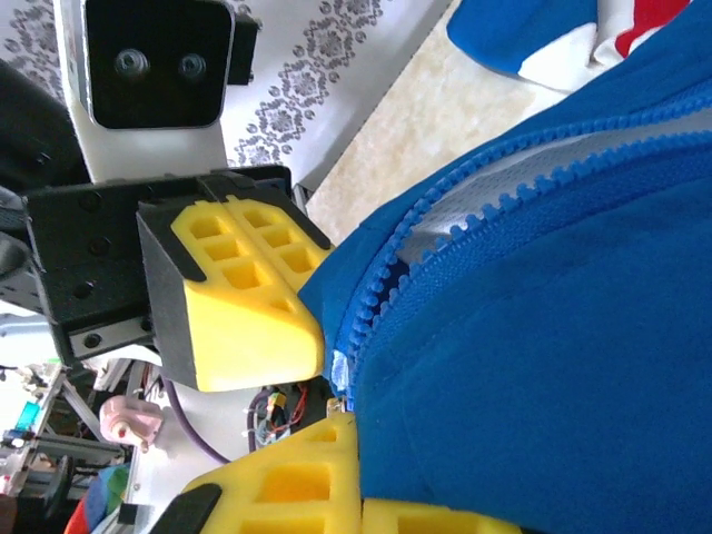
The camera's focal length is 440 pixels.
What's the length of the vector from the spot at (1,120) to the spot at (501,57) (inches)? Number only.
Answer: 12.7
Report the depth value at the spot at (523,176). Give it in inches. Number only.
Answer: 3.5
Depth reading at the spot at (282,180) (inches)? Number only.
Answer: 7.7
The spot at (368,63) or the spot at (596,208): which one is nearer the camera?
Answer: spot at (596,208)
